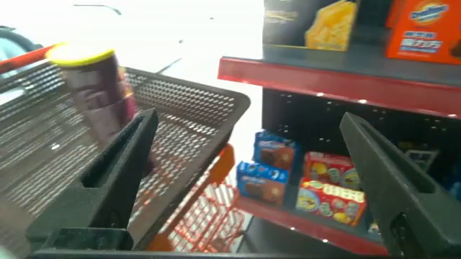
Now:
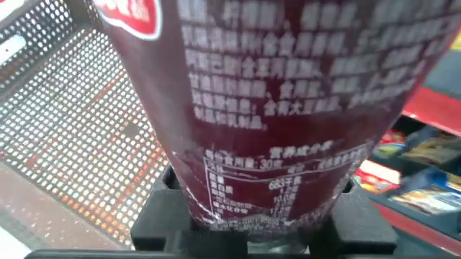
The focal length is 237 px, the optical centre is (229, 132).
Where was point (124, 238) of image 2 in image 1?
hidden
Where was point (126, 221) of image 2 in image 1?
hidden
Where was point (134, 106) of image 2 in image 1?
hidden
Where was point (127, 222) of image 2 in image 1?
hidden
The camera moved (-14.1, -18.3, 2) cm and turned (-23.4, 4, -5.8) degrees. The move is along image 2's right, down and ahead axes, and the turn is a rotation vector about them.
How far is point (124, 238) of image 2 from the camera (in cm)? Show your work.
Match in image 1: hidden, so can't triangulate
Estimated depth ≈ 33.8 cm
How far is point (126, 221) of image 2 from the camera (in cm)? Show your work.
Match in image 1: hidden, so can't triangulate
Estimated depth ≈ 34.7 cm
